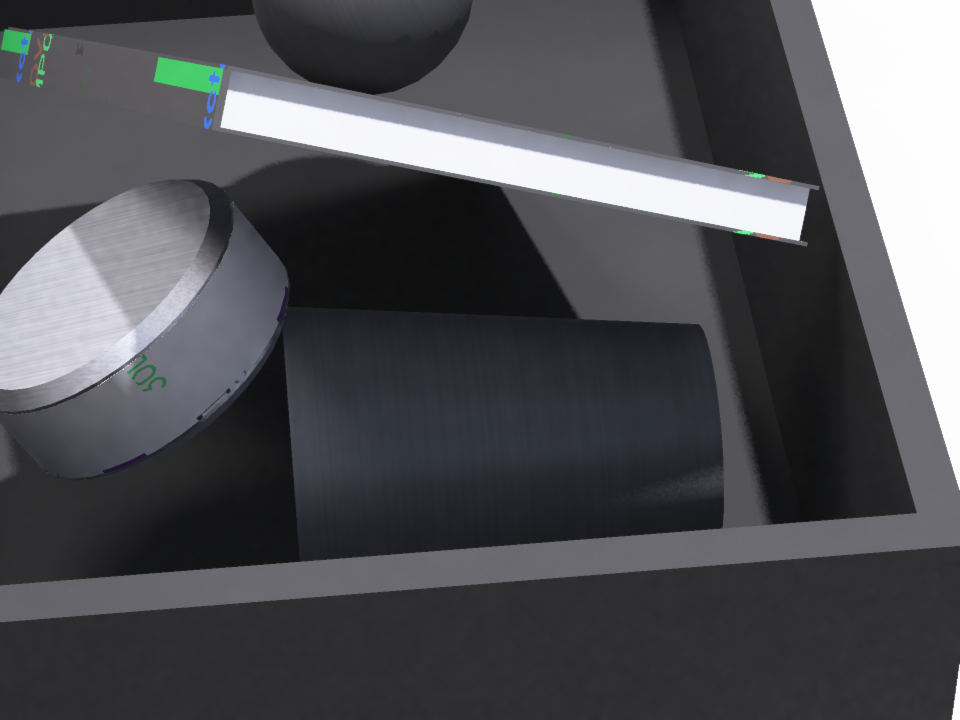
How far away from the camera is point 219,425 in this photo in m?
0.914

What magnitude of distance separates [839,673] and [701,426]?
99 millimetres

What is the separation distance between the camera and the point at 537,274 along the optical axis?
96.2cm

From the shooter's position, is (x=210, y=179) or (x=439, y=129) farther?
(x=210, y=179)

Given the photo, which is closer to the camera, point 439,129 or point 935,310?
point 439,129

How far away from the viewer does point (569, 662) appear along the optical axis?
724 millimetres

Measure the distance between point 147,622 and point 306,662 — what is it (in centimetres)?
4.0

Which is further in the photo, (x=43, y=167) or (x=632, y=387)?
(x=43, y=167)

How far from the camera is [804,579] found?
71.3cm

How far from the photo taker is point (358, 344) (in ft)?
2.663

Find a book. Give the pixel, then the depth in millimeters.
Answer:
(408,135), 744 millimeters

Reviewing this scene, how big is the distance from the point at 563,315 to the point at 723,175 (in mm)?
179

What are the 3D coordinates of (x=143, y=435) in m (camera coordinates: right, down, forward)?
(-0.087, 0.019, 0.793)

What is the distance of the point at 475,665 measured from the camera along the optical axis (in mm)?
722

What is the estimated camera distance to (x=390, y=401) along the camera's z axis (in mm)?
801

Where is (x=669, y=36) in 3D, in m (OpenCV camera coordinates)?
(0.065, -0.110, 1.054)

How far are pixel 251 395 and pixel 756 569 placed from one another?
254 mm

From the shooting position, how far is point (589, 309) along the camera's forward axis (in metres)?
0.950

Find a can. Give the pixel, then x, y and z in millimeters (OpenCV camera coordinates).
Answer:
(136, 329), at (-87, -8, 784)
